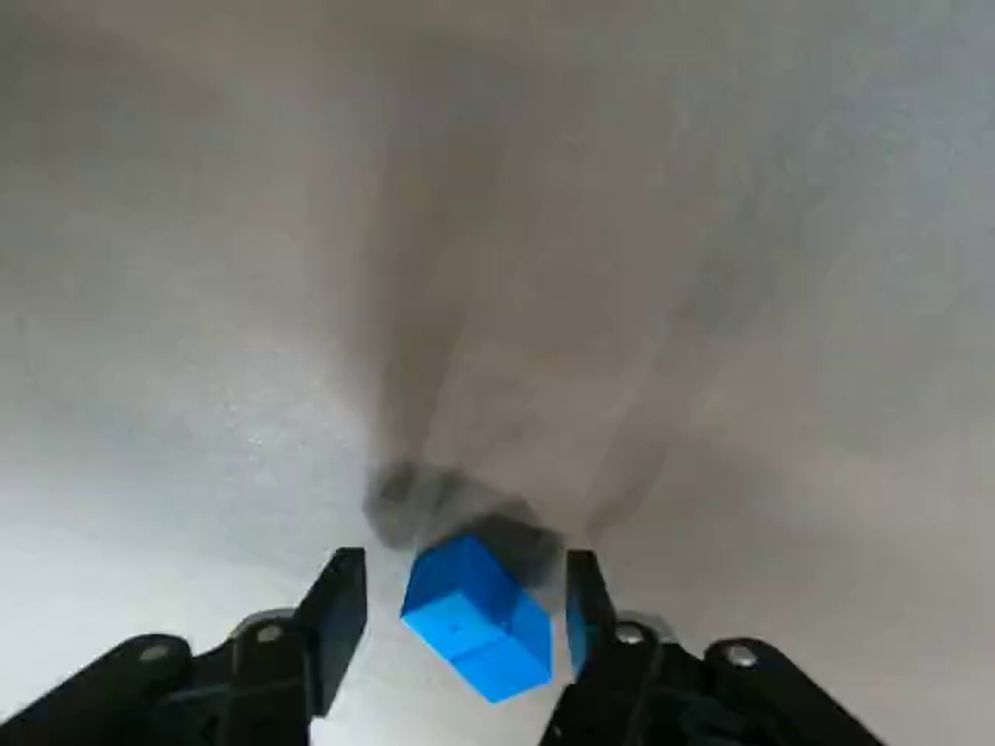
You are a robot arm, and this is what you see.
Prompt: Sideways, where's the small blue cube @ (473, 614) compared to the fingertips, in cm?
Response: right by 0.2 centimeters

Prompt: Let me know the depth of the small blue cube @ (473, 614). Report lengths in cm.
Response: 14.2 centimeters

